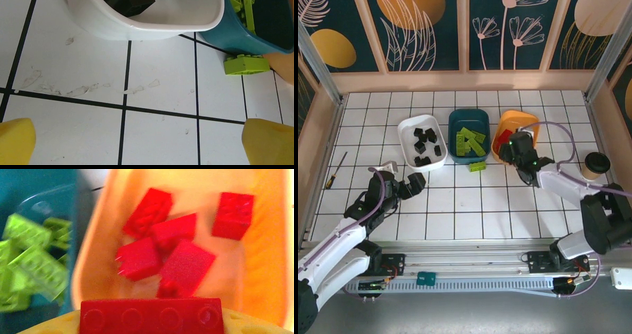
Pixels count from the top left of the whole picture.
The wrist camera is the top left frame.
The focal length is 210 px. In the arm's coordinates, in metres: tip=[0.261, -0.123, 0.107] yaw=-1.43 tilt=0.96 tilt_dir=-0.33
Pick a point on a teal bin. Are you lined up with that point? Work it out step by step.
Teal bin: at (276, 19)
Going straight down, the gripper lands at: (71, 128)
Offset right in the picture ≈ 0.290 m
Offset up in the picture ≈ 0.164 m
Picture right, in the arm's axes = (cos(yaw), sin(yaw)) = (cos(-1.43), sin(-1.43)) = (0.140, -0.990)
Picture up, in the arm's axes = (-sin(yaw), cos(yaw)) = (0.990, 0.140)
Move = offset right · picture right + offset up · picture up = 0.290 · (0.140, -0.990) + 0.164 · (0.990, 0.140) = (0.203, -0.264) m
New position = tip + move = (0.261, -0.123) + (0.203, -0.264) = (0.464, -0.387) m
Distance to move = √(0.203² + (-0.264)²) = 0.333 m
Lined up (within 0.02 m)? 0.333 ≥ 0.02, so no
